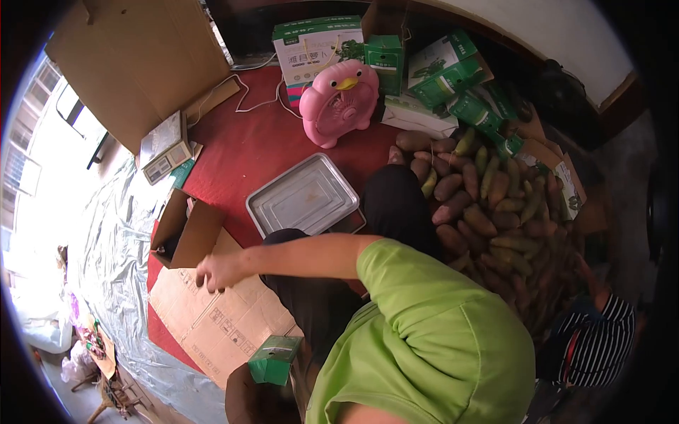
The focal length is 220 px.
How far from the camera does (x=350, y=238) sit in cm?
30.1

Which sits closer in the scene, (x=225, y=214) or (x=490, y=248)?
(x=490, y=248)

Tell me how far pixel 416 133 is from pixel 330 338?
830 mm

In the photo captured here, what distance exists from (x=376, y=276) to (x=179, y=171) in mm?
1090

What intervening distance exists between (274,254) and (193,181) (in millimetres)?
840

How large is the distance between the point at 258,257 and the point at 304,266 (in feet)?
0.232

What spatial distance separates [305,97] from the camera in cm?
63.5

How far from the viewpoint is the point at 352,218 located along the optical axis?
0.745 metres

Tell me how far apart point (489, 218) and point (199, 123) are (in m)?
1.508

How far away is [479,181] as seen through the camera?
76.0cm

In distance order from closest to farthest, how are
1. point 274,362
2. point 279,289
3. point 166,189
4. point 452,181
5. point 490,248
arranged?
point 279,289
point 274,362
point 490,248
point 452,181
point 166,189

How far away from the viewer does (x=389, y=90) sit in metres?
0.777

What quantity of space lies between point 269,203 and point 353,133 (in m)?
0.495

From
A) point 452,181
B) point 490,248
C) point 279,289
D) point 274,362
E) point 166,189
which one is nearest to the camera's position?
point 279,289

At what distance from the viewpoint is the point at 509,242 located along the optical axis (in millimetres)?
618

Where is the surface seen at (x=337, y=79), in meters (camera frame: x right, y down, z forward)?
(0.014, -0.410, 0.587)

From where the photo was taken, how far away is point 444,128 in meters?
0.820

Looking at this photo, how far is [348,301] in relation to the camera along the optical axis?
363 mm

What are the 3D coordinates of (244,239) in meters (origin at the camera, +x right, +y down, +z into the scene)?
(-0.361, 0.116, 0.820)

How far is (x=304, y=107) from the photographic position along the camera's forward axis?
65.8 cm

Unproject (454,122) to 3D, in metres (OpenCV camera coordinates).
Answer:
(0.535, -0.390, 0.791)

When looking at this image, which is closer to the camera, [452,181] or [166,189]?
[452,181]

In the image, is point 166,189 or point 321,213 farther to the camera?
point 166,189
